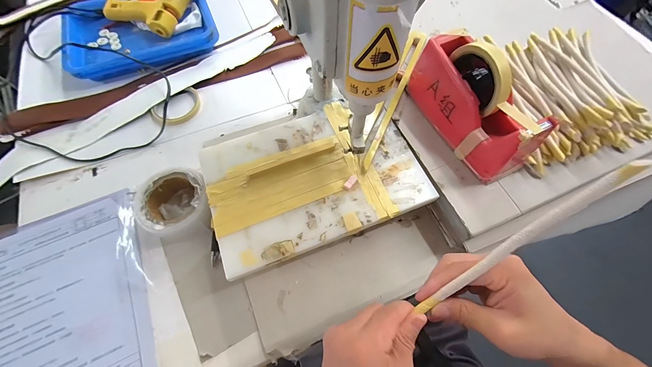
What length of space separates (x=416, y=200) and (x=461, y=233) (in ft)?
0.25

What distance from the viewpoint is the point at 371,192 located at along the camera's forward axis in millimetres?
383

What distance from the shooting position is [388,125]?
42.9cm

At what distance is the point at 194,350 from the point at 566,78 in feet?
2.08

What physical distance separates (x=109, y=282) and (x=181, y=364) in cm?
15.3

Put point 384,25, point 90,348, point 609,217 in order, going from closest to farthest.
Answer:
point 384,25
point 90,348
point 609,217

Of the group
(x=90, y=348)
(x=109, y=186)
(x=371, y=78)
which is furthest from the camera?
(x=109, y=186)

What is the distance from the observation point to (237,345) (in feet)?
1.18

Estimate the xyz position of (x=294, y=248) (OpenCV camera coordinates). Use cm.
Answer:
(-4.1, 8.3, 35.2)

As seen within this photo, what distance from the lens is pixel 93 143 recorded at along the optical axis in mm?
478

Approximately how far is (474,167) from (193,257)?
16.59 inches

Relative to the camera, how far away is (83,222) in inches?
16.61

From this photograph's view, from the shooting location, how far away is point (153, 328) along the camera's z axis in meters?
0.36

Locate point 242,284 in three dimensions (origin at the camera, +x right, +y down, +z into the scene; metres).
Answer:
(-0.116, 0.142, 0.387)

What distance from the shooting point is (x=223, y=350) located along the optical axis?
0.35 meters

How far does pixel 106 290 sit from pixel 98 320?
0.124ft

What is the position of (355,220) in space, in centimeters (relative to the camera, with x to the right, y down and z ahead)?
(3.9, 5.0, 36.7)

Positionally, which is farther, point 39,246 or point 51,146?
point 51,146

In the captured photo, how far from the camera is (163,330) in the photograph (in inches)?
14.32

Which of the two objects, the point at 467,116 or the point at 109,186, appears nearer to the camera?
the point at 467,116

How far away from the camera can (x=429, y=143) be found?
420 mm

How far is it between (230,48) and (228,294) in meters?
0.49

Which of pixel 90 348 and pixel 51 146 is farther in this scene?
pixel 51 146
